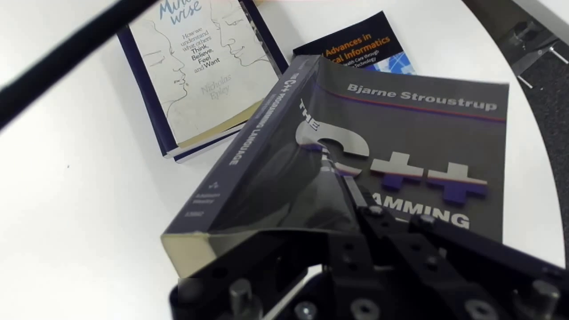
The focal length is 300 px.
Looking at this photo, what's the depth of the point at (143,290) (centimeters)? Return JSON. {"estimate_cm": 42.6}
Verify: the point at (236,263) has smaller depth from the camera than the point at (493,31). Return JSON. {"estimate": true}
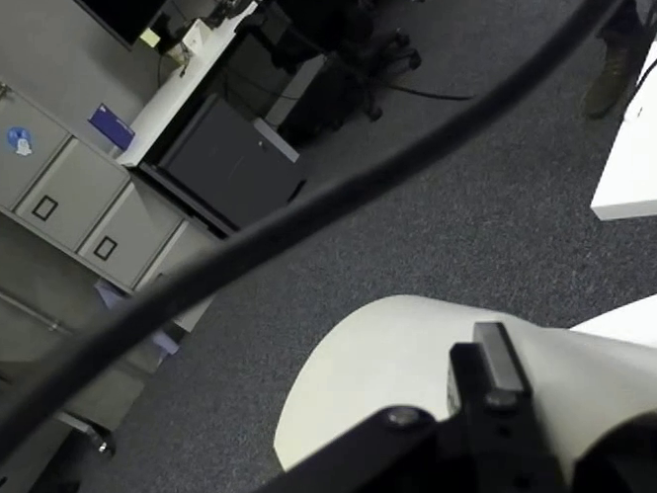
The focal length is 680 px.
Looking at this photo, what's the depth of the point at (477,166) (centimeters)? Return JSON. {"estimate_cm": 236.2}
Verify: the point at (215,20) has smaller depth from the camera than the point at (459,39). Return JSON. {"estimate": false}
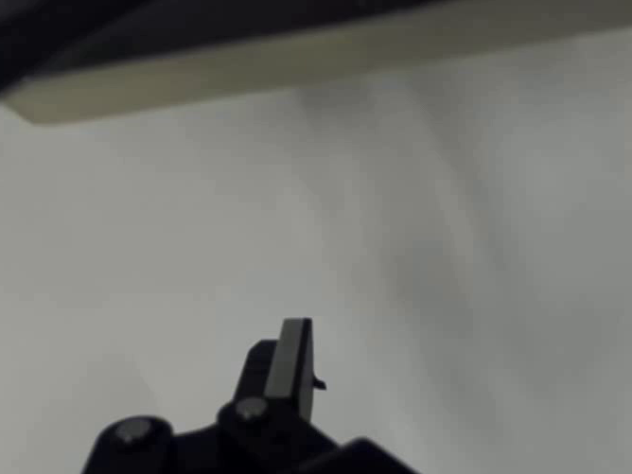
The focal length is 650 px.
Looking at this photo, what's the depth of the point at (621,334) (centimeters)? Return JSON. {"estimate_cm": 21.9}
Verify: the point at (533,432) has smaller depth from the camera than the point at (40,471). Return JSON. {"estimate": false}
